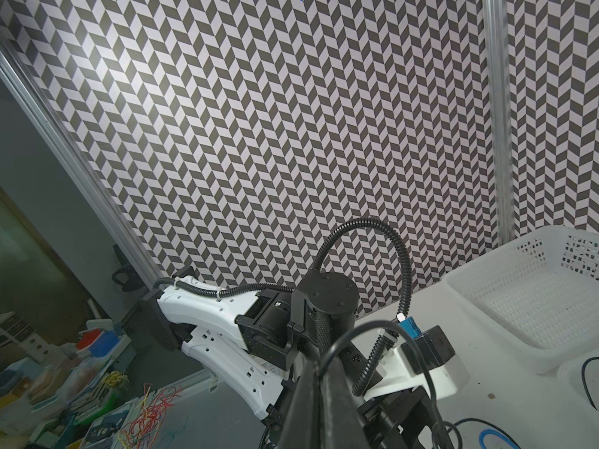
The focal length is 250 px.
The distance from the camera to the spot at pixel 539,202 is 66 cm.
The camera is separated from the spot at pixel 444,224 by 74 cm.
Relative to the camera, the spot at pixel 402,174 sits at a depth of 69 cm.
